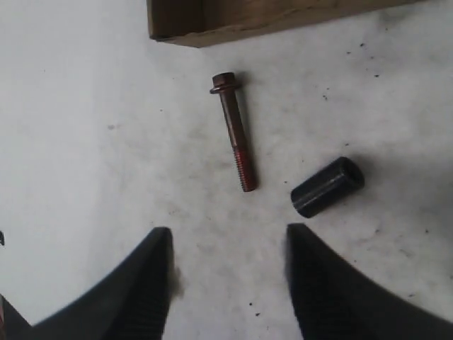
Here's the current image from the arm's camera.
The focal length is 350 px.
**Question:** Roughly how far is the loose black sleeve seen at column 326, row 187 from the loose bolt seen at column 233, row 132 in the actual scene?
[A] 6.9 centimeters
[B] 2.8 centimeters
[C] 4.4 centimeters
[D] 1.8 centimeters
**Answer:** A

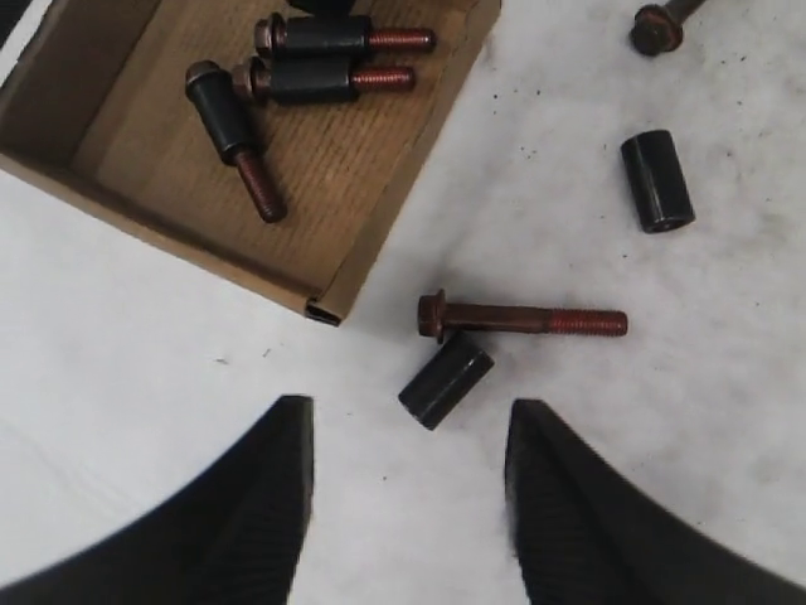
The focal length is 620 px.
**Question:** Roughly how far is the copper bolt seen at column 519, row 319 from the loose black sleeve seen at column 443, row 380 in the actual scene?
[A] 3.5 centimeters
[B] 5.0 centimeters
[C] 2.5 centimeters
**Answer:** A

